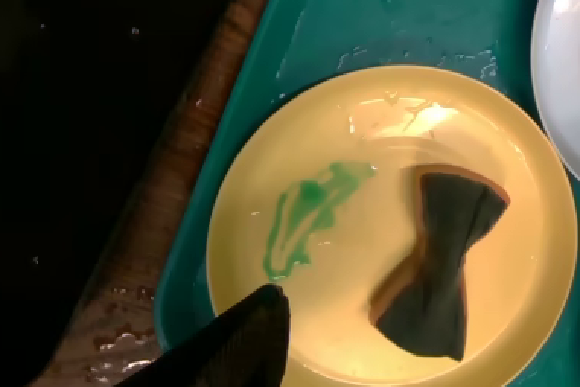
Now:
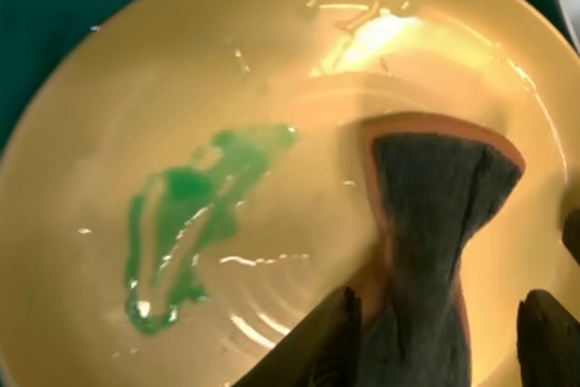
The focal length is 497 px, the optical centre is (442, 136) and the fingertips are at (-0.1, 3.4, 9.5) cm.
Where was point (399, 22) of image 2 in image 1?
[443, 110]
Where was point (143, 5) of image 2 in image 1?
[311, 91]
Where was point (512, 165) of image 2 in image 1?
[500, 199]
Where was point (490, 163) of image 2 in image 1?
[487, 196]
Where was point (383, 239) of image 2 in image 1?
[420, 241]
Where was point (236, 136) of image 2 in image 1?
[342, 166]
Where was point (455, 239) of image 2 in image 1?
[463, 240]
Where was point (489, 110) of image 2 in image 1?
[493, 168]
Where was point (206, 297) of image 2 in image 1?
[308, 264]
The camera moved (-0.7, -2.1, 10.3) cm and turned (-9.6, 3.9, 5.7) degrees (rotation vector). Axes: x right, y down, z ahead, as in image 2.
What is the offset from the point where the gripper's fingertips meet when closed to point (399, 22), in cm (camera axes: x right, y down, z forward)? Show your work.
Match in image 1: (443, 110)
Lens distortion: small
Without the rotation = (443, 110) rotated by (9.6, -3.9, -5.7) degrees = (402, 27)
Shift in y = 27 - 22 = 5 px, too small to triangulate
Depth ~ 15.5 cm
Right of the camera = (x - centre x) * depth / focal length = (399 - 442) * 15.5 / 497 = -1.3 cm
Down from the camera = (y - centre y) * depth / focal length = (22 - 136) * 15.5 / 497 = -3.6 cm
Offset = (right, down, depth) - fingertips = (-1.3, -3.6, 15.5) - (-0.1, 3.4, 9.5) = (-1.2, -7.0, 6.0) cm
Would closing now pinch that exact spot? no
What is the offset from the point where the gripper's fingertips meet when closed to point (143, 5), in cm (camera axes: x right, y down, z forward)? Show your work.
Match in image 1: (311, 91)
Lens distortion: small
Without the rotation = (311, 91) rotated by (9.6, -3.9, -5.7) degrees = (262, 19)
Shift in x = 262 - 143 = 119 px
Pixels from centre = 262 - 442 = -180 px
Depth = (focal length * move right - pixels from centre * move ahead) / shift = (497 * (-0.7) - (-180) * 10.3) / 119 = (-347.9 - (-1854)) / 119 = 1506.1 / 119 = 12.7 cm
Right of the camera = (x - centre x) * depth / focal length = (143 - 442) * 12.7 / 497 = -7.6 cm
Down from the camera = (y - centre y) * depth / focal length = (5 - 136) * 12.7 / 497 = -3.3 cm
Offset = (right, down, depth) - fingertips = (-7.6, -3.3, 12.7) - (-0.1, 3.4, 9.5) = (-7.5, -6.7, 3.2) cm
Would closing now pinch that exact spot? no
